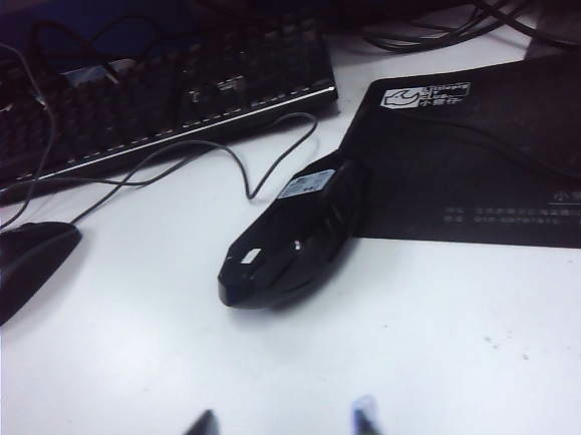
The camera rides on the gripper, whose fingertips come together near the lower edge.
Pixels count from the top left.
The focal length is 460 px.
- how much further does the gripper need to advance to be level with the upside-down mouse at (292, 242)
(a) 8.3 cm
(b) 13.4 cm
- (b) 13.4 cm
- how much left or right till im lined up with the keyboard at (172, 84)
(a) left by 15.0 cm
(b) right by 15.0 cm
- (a) left by 15.0 cm
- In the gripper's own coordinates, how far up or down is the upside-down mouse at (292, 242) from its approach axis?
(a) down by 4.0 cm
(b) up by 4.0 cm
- (a) down by 4.0 cm
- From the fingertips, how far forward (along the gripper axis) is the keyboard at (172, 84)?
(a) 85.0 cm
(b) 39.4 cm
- (b) 39.4 cm
